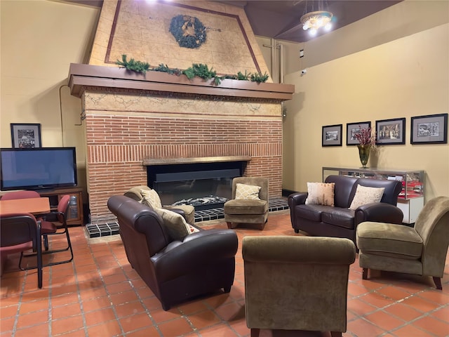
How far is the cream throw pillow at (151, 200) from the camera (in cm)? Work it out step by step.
Edges: (141, 200), (160, 200)
True size ≈ 25.5 cm
Apparent size = 160 - 141 = 19 px
Focal length ≈ 290 px
Depth = focal length × true size / apparent size = 290 × 25.5 / 19 = 389.2 cm
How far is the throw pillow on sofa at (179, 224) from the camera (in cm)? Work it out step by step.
Edges: (154, 208), (187, 235)
True size ≈ 37.6 cm
Apparent size = √((187 - 154)² + (235 - 208)²) = 43 px
Depth = focal length × true size / apparent size = 290 × 37.6 / 43 = 253.6 cm
